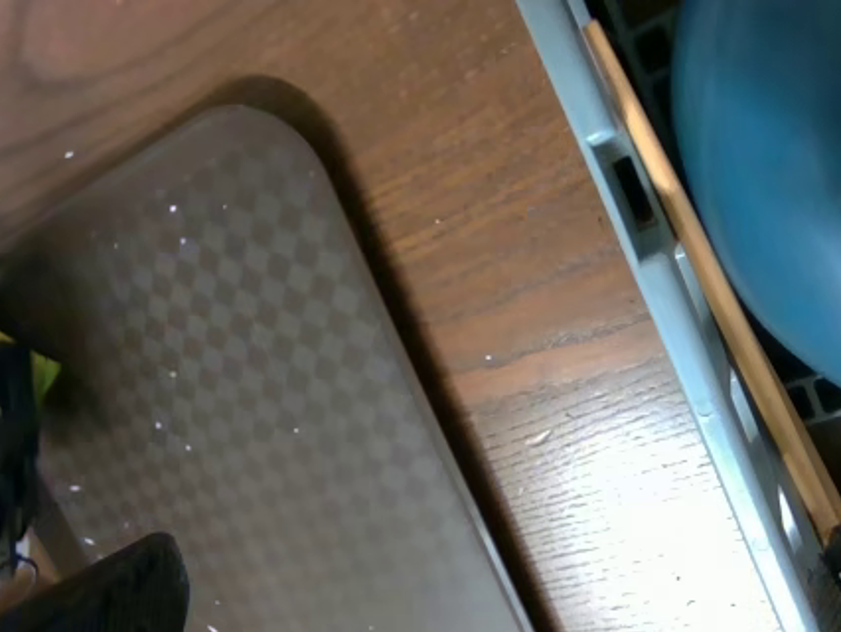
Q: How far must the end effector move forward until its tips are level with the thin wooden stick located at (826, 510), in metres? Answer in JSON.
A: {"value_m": 0.089}
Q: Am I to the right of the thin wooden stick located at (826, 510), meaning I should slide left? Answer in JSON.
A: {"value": false}
